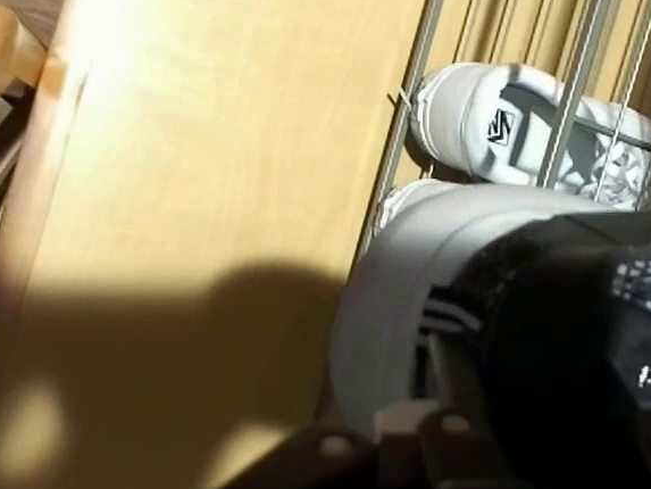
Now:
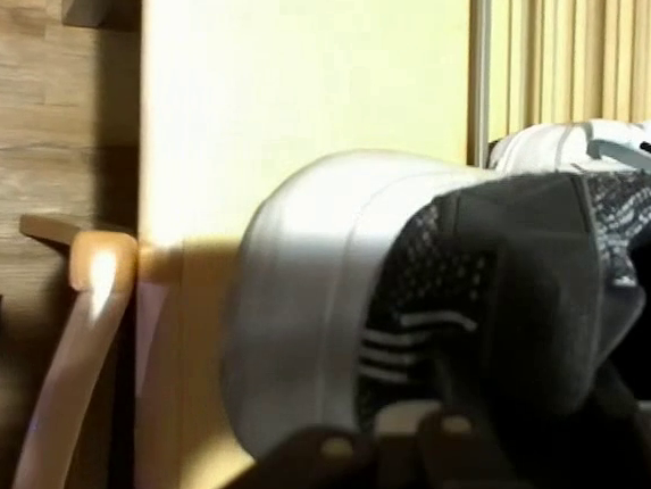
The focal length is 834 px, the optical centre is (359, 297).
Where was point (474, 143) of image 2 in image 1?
[413, 62]
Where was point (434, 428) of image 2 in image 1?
on the gripper
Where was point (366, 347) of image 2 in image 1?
moved
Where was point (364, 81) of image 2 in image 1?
out of view
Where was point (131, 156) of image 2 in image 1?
hidden
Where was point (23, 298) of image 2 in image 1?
out of view
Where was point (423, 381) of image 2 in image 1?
moved
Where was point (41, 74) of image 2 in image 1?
out of view
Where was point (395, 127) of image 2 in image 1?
[337, 25]
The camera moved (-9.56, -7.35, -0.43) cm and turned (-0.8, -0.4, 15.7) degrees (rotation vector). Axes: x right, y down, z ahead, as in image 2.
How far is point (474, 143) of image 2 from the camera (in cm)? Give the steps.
Same point in image 1: (413, 62)
Lens distortion: small
With the camera's turn undone = (413, 62) rotated by (0.8, 0.4, -15.7) degrees = (352, 43)
Parallax in x = 352 - 474 = -122 px
Pixels from centre = 352 - 359 = -7 px
Depth = (focal length × move right - pixels from centre × move ahead) / parallax = (834 × (-9.56) - (-7) × (-0.43)) / (-122) = (-7973.04 - 3.01) / (-122) = -7976.05 / (-122) = 65.4 cm
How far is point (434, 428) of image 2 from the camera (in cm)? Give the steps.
Same point in image 1: it moves with the camera, so can't triangulate
Depth ≈ 12.7 cm
